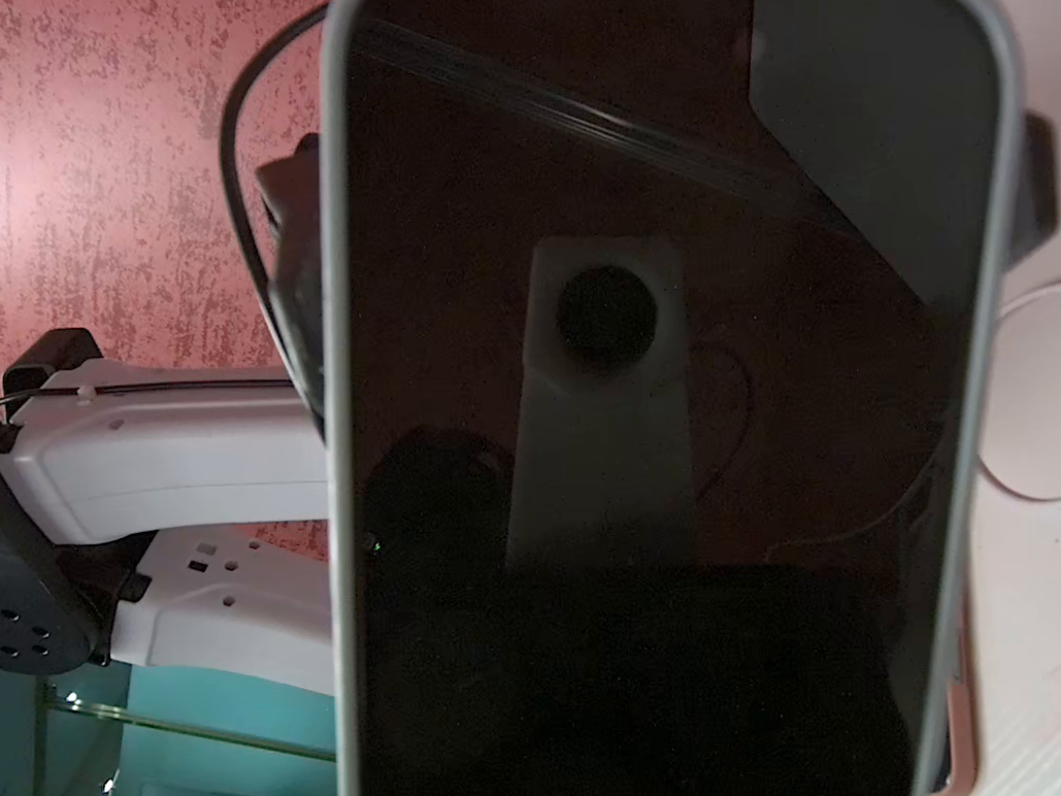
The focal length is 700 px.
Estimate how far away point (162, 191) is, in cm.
55.8
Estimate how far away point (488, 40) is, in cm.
7.2
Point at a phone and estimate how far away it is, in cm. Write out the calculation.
Location: (669, 155)
Edge pixels: (332, 507), (966, 511)
Apparent size = sqrt((966 - 332)^2 + (511 - 507)^2) = 634 px
Physical size ≈ 7.3 cm
Depth = focal length * physical size / apparent size = 700 * 7.3 / 634 = 8.1 cm
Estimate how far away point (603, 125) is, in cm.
7.4
